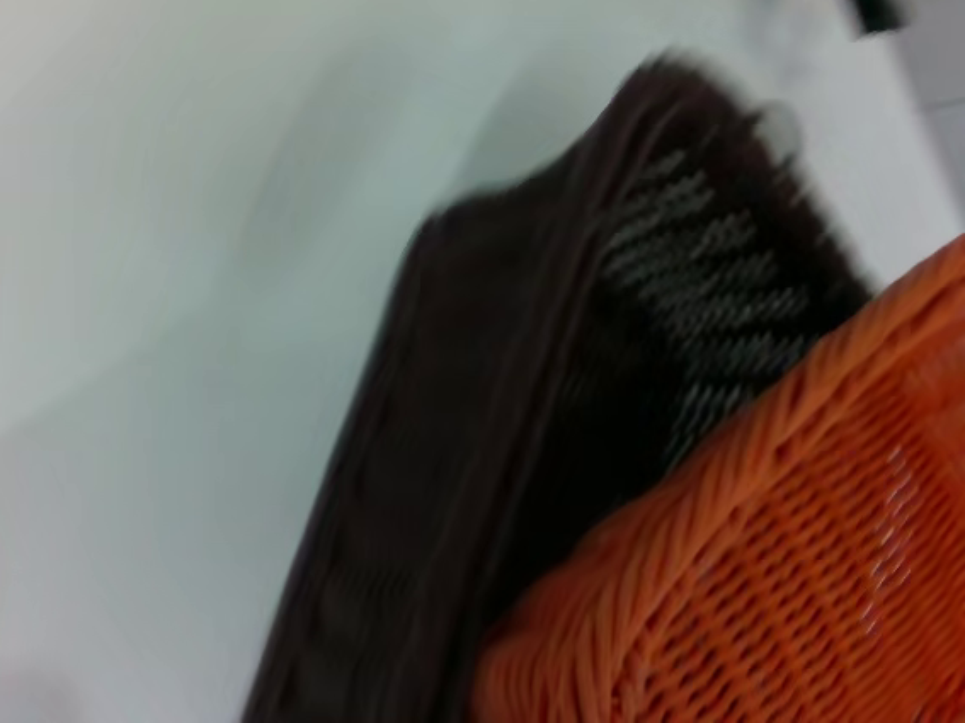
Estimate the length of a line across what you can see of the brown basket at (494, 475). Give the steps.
Physical size ≈ 23.7 cm
Edge pixels: (264, 653), (762, 143)
Apparent size = √((762 − 264)² + (653 − 143)²) = 713 px
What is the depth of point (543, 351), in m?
0.259
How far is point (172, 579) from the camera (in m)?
0.292
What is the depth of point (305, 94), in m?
0.333
